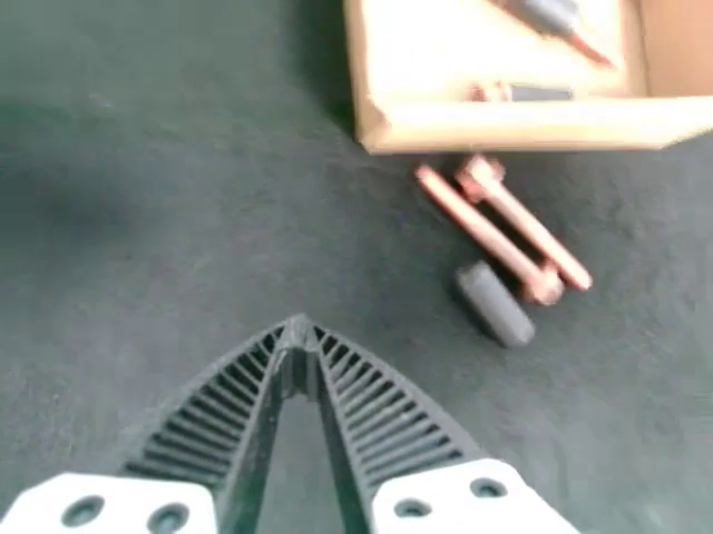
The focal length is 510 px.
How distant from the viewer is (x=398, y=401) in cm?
10.1

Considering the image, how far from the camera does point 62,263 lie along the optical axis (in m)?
0.181

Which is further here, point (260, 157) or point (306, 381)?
point (260, 157)

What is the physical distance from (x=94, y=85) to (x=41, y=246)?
0.063m

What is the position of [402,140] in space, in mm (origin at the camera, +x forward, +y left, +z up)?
(196, -23, 46)

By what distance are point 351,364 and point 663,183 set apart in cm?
19.0

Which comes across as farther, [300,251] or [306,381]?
[300,251]

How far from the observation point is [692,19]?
206 mm

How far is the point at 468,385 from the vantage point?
0.678 feet

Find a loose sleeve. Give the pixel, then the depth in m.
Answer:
(495, 302), 0.205 m

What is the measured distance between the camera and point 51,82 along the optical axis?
0.187 meters

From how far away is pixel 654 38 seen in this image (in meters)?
0.223

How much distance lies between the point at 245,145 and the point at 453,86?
9.0 cm

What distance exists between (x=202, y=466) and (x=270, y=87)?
158 mm

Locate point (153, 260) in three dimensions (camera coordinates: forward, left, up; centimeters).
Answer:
(18.7, 7.0, -0.1)

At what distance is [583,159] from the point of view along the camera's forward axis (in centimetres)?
22.2

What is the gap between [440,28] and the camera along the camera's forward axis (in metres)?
0.212
